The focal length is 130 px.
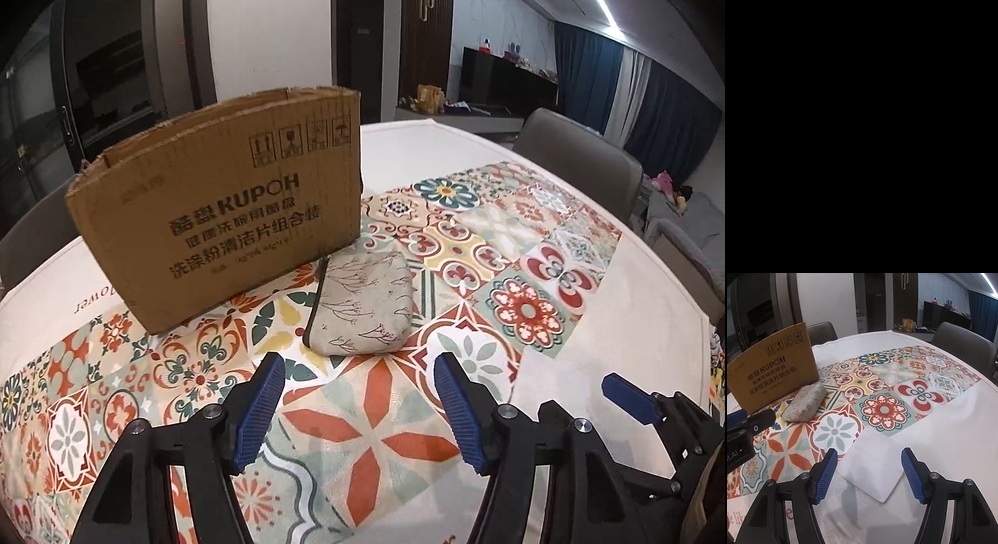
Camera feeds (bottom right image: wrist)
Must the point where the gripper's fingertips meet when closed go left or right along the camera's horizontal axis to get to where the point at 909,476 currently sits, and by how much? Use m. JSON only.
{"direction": "right", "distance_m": 0.030}

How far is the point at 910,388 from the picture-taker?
258 mm

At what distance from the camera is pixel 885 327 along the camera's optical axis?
2550 mm

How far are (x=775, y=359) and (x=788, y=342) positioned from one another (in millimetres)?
45

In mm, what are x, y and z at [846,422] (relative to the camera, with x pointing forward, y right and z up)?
(206, -27, -23)

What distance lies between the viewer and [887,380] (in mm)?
281

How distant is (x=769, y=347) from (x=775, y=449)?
200 millimetres

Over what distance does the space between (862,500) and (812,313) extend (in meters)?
1.485

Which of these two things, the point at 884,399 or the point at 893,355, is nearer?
the point at 884,399

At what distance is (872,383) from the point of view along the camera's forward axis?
10.89 inches

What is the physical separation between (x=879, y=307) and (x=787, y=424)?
10.918ft

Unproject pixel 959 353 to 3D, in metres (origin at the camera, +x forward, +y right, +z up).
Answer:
(0.421, 0.430, 0.260)

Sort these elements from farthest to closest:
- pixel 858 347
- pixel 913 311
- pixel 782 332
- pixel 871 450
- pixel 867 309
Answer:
pixel 867 309
pixel 913 311
pixel 858 347
pixel 782 332
pixel 871 450

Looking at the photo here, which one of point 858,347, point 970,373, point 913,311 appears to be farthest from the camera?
point 913,311

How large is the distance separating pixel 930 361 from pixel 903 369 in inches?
5.06

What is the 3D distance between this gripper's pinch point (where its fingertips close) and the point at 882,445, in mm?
46

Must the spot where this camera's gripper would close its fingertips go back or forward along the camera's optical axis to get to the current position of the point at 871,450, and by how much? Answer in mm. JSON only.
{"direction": "forward", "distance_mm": 38}

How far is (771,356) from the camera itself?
205mm

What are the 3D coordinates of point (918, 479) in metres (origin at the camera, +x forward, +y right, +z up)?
(0.071, 0.037, -0.048)

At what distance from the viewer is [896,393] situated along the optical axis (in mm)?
249

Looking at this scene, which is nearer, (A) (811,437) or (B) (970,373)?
(A) (811,437)

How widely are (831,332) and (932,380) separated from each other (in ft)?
1.931

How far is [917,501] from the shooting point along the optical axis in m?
0.113

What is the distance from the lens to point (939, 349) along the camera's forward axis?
16.76 inches

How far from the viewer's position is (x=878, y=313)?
2.549 meters

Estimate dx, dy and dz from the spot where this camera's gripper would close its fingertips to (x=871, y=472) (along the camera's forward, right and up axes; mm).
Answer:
(18, 3, -34)
